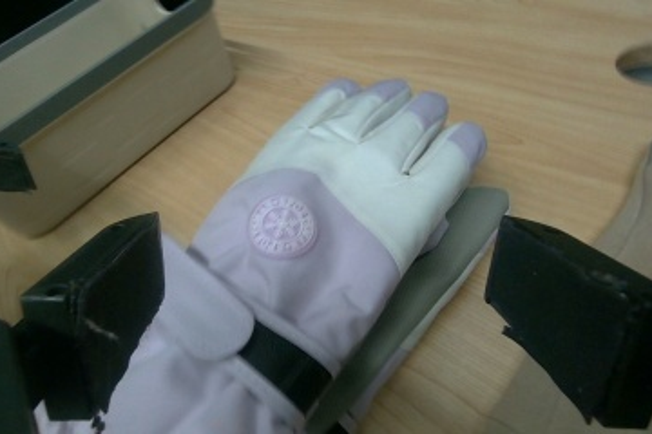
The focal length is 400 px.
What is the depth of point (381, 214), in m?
0.169
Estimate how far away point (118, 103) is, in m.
0.311
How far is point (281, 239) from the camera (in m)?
0.158
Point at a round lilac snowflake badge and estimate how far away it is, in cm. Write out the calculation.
Position in the image: (281, 221)
Edges: (249, 226), (316, 226)
Apparent span = 316 − 249 = 67 px
Real span ≈ 2.8 cm
Depth = focal length × real span ÷ apparent span = 400 × 2.8 ÷ 67 = 16.7 cm
